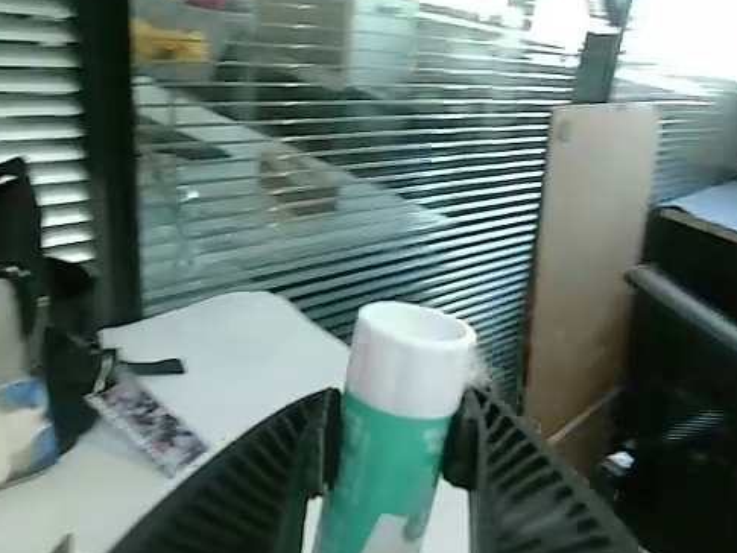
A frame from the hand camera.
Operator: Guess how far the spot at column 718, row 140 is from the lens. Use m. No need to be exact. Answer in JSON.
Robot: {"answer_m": 1.74}
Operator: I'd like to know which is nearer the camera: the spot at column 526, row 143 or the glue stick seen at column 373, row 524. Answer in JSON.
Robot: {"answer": "glue stick seen at column 373, row 524"}
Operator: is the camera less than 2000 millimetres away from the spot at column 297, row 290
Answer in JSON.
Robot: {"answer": true}
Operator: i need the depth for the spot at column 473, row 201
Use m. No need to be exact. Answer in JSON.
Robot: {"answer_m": 1.19}
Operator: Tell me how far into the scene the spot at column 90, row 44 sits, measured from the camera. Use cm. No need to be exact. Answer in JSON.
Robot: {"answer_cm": 68}
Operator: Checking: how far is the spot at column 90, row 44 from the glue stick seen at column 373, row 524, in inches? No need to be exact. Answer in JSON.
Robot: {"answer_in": 26}
